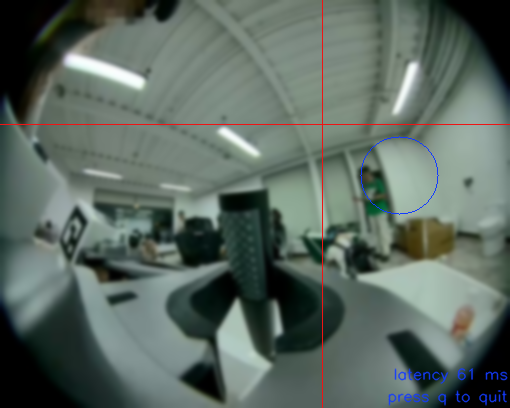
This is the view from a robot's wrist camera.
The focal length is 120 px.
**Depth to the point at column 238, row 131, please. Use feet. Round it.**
approximately 8 ft

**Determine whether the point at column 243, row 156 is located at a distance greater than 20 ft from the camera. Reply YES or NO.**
NO

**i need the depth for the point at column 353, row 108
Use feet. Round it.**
approximately 5 ft

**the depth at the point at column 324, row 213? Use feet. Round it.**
approximately 10 ft

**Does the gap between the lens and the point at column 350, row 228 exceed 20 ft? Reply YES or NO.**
NO

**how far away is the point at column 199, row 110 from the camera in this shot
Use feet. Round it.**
approximately 5 ft

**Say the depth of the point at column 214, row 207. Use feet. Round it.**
approximately 17 ft

